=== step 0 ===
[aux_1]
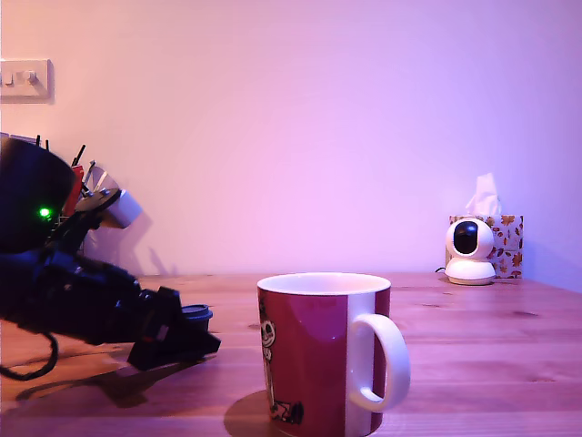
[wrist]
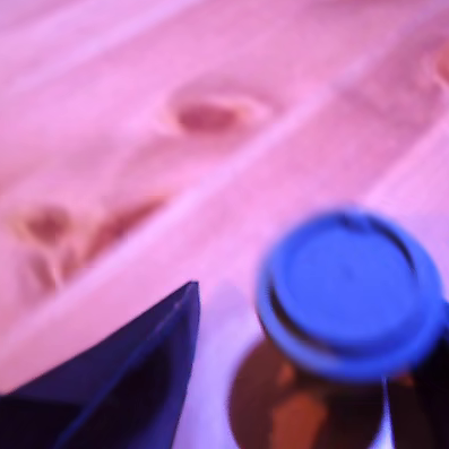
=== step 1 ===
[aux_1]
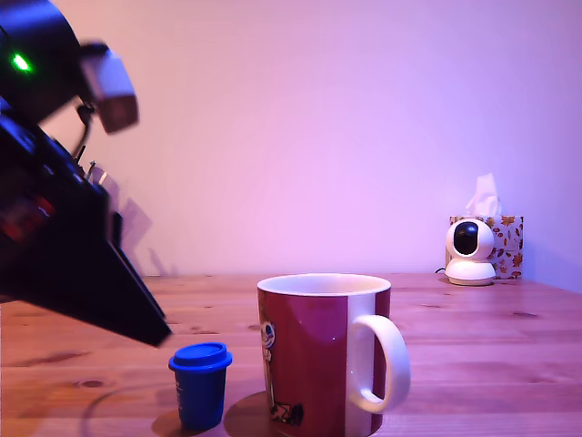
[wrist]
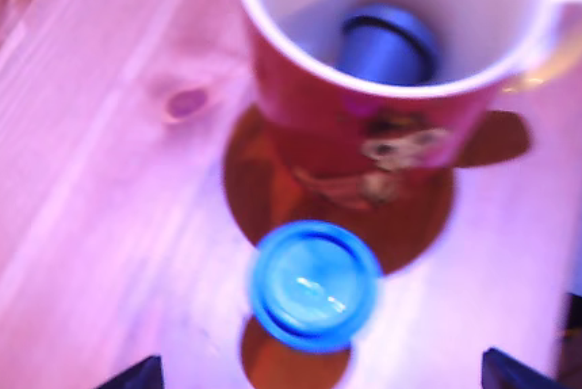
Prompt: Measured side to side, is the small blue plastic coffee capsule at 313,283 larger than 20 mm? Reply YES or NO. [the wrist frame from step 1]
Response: YES

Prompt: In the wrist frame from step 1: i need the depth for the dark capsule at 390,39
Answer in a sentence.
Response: I'd estimate 196 mm.

